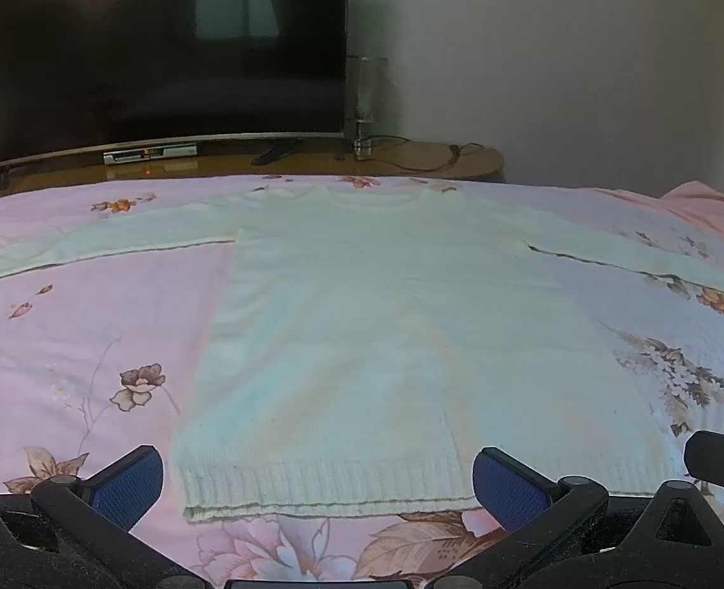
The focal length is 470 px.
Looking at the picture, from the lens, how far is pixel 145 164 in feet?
3.791

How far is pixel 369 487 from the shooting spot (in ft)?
0.873

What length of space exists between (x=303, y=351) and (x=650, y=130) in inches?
67.74

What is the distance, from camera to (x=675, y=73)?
1.349 m

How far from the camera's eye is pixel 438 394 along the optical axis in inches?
13.53

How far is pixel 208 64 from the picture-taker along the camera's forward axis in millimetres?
1053

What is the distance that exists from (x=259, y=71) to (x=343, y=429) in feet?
3.423

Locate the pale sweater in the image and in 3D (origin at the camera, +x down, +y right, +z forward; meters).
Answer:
(383, 342), at (0.040, 0.018, 0.394)

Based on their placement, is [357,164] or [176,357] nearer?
[176,357]

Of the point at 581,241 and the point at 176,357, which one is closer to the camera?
the point at 176,357

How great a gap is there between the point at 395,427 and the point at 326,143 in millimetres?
1086

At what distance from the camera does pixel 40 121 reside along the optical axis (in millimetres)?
1038

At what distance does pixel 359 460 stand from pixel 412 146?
1248 mm

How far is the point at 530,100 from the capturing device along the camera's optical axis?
1414 mm

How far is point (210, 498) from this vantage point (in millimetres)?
245

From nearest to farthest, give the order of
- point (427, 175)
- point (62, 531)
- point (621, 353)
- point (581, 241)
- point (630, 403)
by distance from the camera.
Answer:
1. point (62, 531)
2. point (630, 403)
3. point (621, 353)
4. point (581, 241)
5. point (427, 175)

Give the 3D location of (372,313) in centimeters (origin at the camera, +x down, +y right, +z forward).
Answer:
(1.8, 1.0, 43.3)

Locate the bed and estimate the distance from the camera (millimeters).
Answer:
[3,342], 348 millimeters

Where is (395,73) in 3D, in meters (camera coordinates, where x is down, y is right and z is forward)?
(-0.684, 0.115, 1.350)
